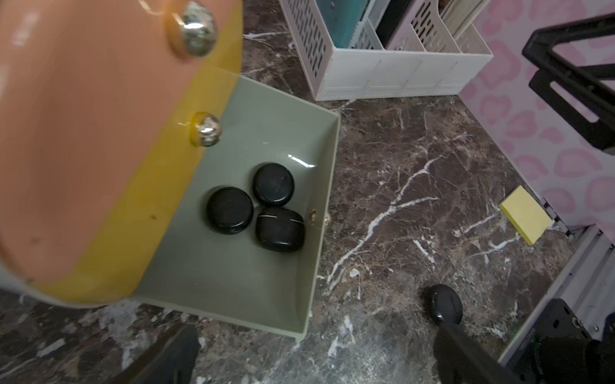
what is distance of the table seen at [394, 153] to the camera
(in centimetres)
That's 41.7 cm.
depth of the spot at [578, 259]
(in centimetres)
About 43.4 cm.
How far is the spot at [471, 188] from me, looking through this camera, in centimetres?
Roughly 43.1 cm from the viewpoint.
Need the closer of the spot at [421, 237] and the spot at [97, 13] to the camera.
The spot at [97, 13] is closest.
